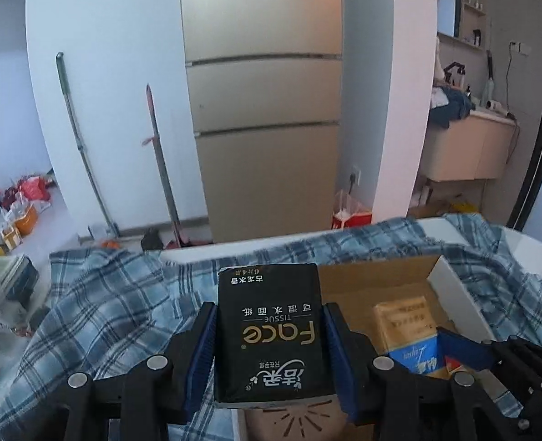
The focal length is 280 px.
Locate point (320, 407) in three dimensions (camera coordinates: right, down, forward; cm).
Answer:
(3.9, 14.4, 17.9)

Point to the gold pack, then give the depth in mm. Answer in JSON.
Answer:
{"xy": [407, 326], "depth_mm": 166}

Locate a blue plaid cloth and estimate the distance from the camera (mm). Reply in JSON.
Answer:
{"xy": [98, 317], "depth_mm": 240}

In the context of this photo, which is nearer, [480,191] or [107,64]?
[107,64]

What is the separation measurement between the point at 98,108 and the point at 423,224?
1.50 m

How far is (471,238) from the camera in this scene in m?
0.37

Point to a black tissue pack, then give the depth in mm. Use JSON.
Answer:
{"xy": [271, 335], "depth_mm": 105}

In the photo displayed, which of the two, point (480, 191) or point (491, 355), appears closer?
point (491, 355)

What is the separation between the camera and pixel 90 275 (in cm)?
27.4

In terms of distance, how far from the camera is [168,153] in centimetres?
140.5

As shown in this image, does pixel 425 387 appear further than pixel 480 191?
No

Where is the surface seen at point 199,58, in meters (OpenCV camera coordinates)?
(-0.222, -0.512, 0.756)

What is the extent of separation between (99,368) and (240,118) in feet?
2.79

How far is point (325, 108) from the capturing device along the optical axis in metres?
0.93

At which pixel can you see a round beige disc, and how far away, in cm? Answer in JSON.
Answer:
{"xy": [298, 426], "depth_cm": 16.7}

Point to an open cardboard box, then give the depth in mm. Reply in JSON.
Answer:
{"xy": [366, 285], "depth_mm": 296}

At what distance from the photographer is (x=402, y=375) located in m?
0.06

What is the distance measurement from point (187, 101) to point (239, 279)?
4.504ft

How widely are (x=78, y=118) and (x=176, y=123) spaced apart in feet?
1.86

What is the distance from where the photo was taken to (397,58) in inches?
36.18

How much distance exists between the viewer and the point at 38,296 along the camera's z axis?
0.932 ft

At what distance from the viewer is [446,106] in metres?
1.04
